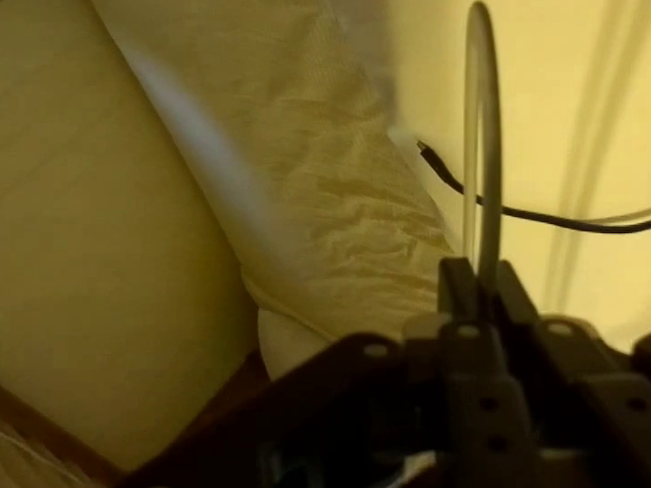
The distance between the lens and pixel 241,285 is 2027 mm.
Of pixel 256,105 and pixel 388,94, the lower depth value goes to pixel 388,94.
Between pixel 344,221 and pixel 215,449, the more distant from the lens is pixel 344,221.
From pixel 344,221 to pixel 215,449 it is 1106 mm.
